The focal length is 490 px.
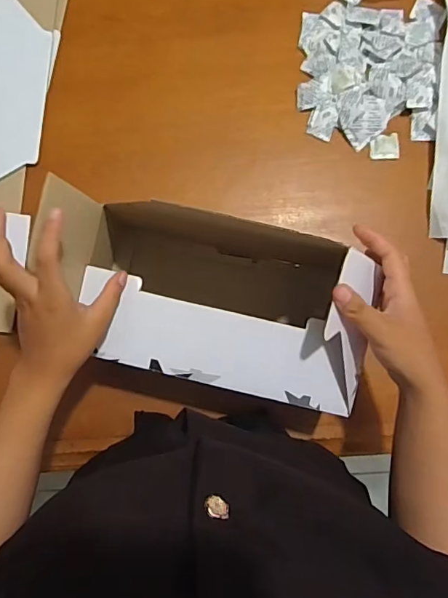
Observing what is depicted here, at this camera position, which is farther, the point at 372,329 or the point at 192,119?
the point at 192,119

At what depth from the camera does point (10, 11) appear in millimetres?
593

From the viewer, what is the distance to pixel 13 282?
1.252ft

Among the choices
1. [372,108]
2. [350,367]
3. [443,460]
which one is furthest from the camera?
[372,108]

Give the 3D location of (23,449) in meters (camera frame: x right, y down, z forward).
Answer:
(-0.167, 0.125, 0.389)

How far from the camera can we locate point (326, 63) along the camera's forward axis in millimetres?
596

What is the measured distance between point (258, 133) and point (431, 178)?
208 millimetres

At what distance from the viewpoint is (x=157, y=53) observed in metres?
0.614

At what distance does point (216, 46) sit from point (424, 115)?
26.0 cm

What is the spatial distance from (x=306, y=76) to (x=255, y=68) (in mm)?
62

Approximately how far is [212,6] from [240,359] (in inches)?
17.30

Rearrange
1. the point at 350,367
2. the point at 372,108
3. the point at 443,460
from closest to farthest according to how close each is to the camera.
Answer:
the point at 443,460 < the point at 350,367 < the point at 372,108

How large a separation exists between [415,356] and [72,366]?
0.287 m

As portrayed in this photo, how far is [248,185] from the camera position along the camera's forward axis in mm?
604

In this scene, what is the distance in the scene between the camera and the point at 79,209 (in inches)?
17.28

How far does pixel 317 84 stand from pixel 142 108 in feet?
0.686

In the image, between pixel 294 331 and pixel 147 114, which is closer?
pixel 294 331

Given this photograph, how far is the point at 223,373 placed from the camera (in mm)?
464

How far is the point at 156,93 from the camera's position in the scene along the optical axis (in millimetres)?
614

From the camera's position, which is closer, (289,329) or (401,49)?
(289,329)

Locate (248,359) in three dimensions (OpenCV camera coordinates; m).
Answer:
(0.023, 0.058, 0.466)

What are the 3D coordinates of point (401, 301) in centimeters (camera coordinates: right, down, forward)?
(14.7, 0.3, 41.3)

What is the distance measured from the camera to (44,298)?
386 mm
